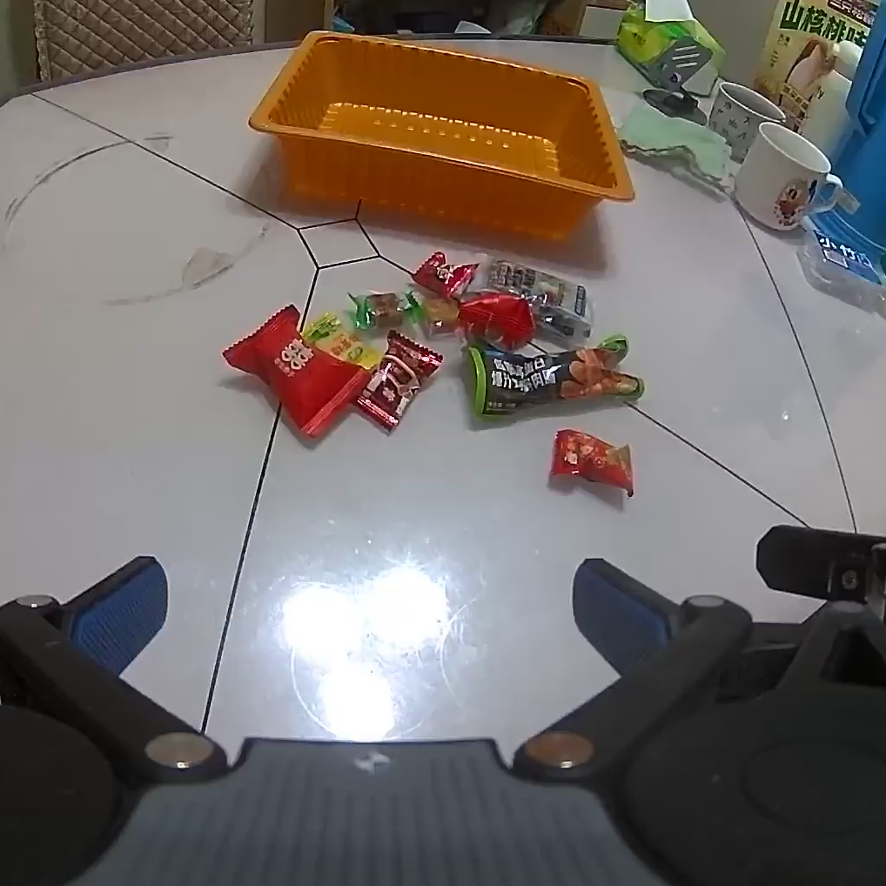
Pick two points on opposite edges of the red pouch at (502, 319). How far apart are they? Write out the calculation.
Physical size ≈ 4.4 cm
Opposite edges: (460, 307), (534, 328)
Size in the image = √((534 - 460)² + (328 - 307)²) = 77 px
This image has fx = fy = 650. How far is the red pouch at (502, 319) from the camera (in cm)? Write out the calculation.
Distance from the camera = focal length × physical size / size in the image = 650 × 4.4 / 77 = 37.1 cm
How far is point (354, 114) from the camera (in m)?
0.56
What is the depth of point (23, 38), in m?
1.15
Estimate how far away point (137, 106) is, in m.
0.55
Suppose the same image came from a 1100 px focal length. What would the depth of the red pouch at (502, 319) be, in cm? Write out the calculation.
Distance from the camera = focal length × physical size / size in the image = 1100 × 4.4 / 77 = 62.9 cm
